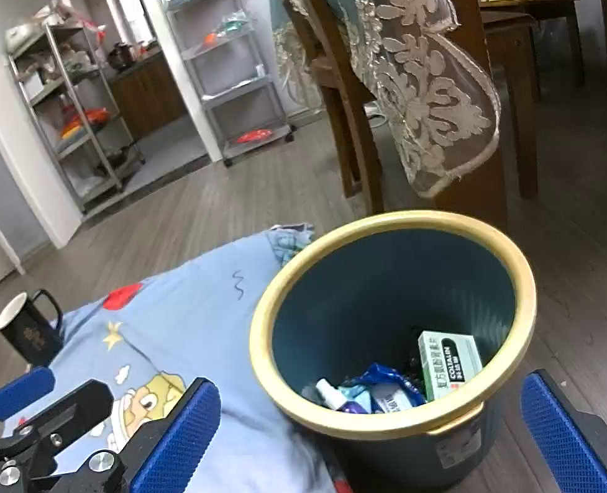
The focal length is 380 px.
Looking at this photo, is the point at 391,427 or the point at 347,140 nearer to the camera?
the point at 391,427

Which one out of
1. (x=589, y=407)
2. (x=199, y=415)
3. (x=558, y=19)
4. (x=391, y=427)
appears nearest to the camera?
(x=199, y=415)

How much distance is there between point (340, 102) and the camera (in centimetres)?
94.9

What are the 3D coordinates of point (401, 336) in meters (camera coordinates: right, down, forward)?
(0.129, 0.121, 0.491)

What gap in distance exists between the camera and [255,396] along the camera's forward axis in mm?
324

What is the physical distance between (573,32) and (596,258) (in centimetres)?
127.4

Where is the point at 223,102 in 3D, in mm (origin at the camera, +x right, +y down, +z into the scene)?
(-394, -676, 1700)

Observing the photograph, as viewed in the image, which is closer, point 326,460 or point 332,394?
point 326,460

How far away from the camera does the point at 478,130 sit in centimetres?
31.3

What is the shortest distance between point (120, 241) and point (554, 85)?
201.5 cm

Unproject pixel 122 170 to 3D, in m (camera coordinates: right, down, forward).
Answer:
(-1.302, -0.544, 2.465)

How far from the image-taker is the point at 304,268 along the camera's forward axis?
41.9cm

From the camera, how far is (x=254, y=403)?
31.7 cm

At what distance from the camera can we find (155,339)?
0.47 meters

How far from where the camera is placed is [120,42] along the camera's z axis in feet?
10.41

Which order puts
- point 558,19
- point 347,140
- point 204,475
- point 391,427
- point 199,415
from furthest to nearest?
point 558,19, point 347,140, point 204,475, point 391,427, point 199,415

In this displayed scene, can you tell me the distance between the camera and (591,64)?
125.3 centimetres

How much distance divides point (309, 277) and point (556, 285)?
1.487ft

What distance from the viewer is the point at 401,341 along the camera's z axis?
19.44 inches

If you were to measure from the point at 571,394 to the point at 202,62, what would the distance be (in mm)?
1829

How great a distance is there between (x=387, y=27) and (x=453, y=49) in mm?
66

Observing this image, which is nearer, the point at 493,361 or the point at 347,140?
the point at 493,361

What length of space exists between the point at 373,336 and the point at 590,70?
5.715ft
